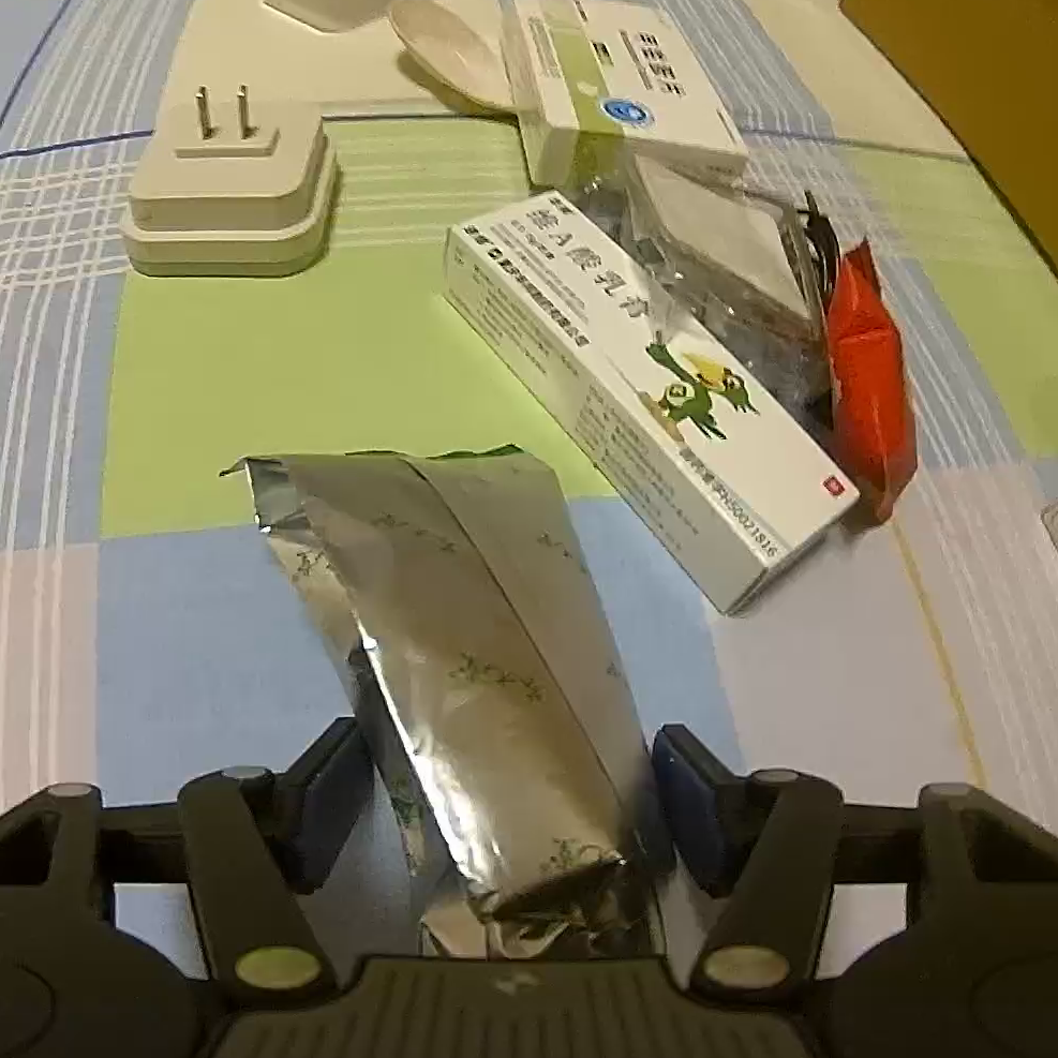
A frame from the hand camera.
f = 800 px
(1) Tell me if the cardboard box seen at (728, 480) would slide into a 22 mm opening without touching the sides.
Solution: No.
